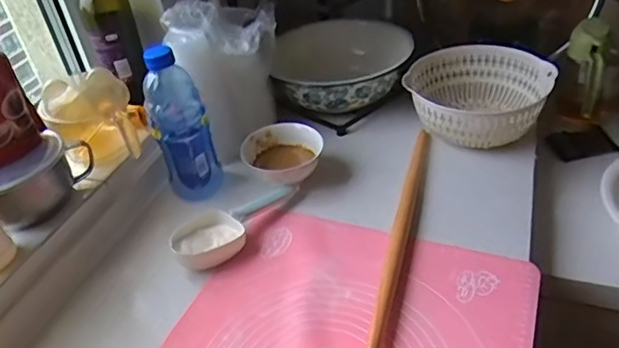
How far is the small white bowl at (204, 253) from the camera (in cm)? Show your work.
Edge pixels: (178, 258), (241, 223)
Physical size ≈ 10.0 cm
Apparent size = √((241 − 178)² + (258 − 223)²) = 72 px
Focal length ≈ 540 px
Distance = focal length × physical size / apparent size = 540 × 10.0 / 72 = 75.0 cm
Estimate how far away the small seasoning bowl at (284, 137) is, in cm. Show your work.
Edge pixels: (239, 152), (322, 152)
Physical size ≈ 13.2 cm
Apparent size = 322 − 239 = 83 px
Distance = focal length × physical size / apparent size = 540 × 13.2 / 83 = 85.9 cm
